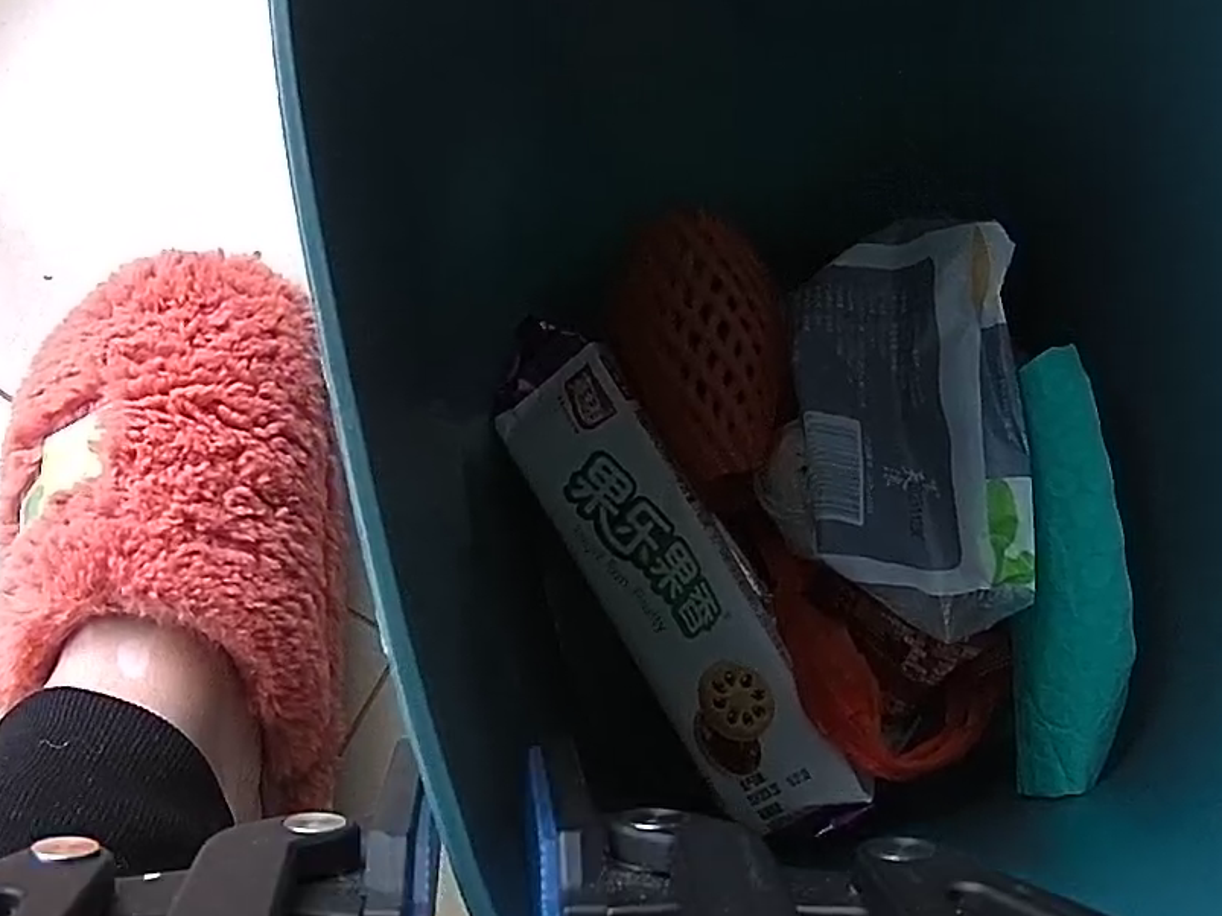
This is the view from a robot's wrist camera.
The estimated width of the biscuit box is 4.5cm.
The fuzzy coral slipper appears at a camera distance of 36.5cm.
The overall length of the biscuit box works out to 17.6cm.
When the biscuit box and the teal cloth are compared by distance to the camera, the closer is the teal cloth.
